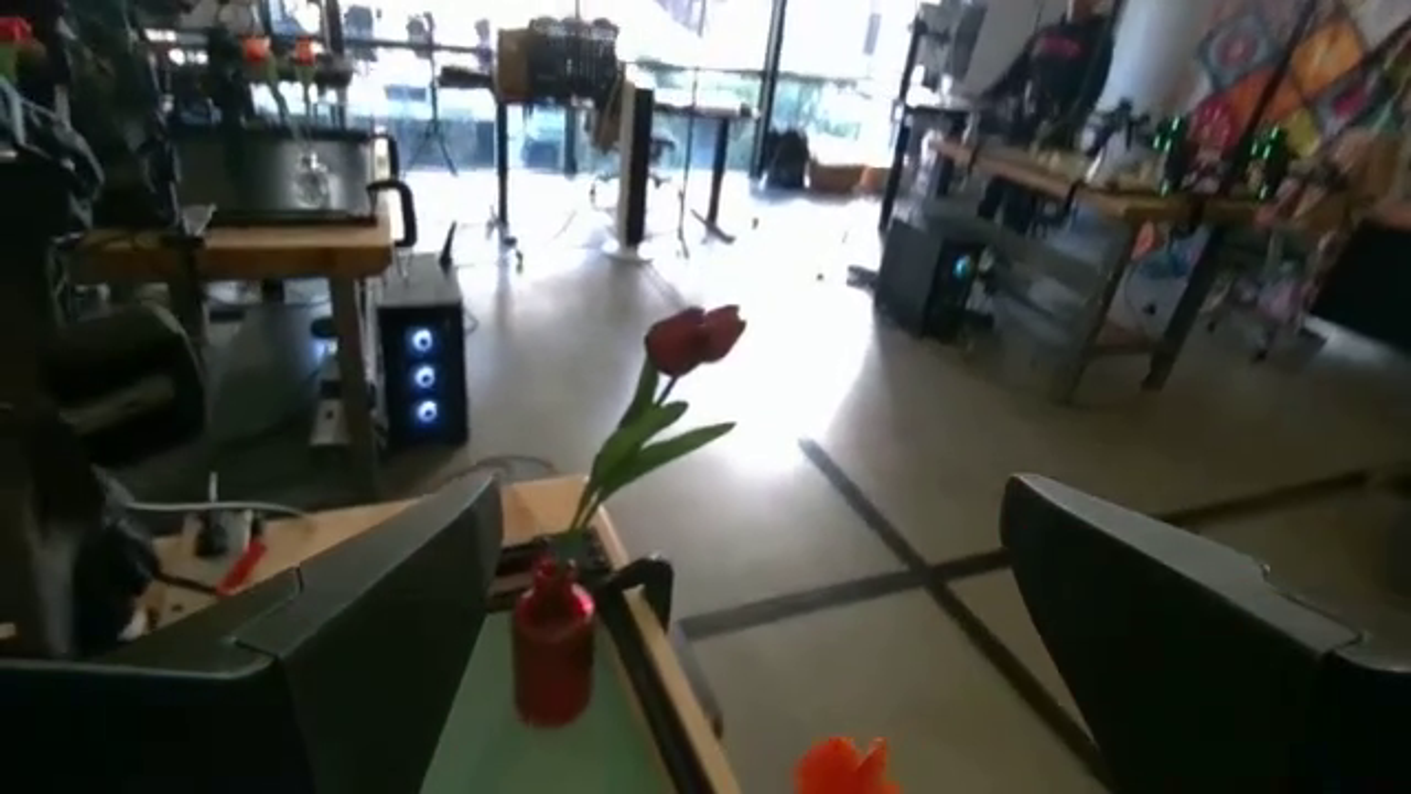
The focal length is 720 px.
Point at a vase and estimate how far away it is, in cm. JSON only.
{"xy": [552, 625], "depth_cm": 49.4}
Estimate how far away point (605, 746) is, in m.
0.514
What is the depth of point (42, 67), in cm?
127.8
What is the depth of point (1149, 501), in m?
2.411
